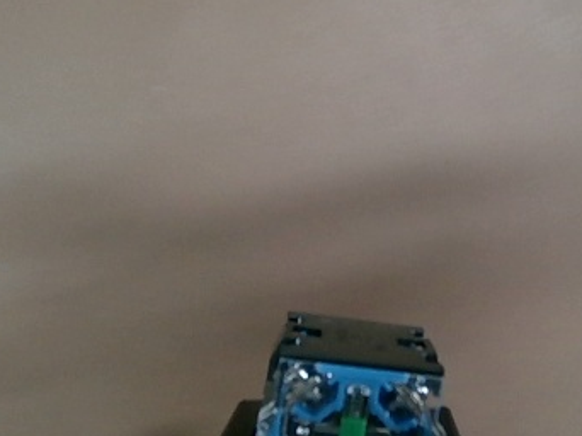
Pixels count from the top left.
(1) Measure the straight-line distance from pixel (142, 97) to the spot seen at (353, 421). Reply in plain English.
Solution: The distance is about 36.8 centimeters.
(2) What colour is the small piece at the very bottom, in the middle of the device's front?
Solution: The small piece at the bottom middle is green.
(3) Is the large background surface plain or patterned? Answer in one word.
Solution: Plain
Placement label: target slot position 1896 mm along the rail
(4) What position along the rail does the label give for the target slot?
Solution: The label gives the target slot position as 1896 mm along the rail.
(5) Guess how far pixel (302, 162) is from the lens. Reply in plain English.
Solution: 44.5 centimeters or so.
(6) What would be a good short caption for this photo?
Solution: Small mechanical device against a plain backdrop
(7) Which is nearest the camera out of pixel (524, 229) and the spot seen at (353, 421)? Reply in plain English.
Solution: The spot seen at (353, 421) sits closer.
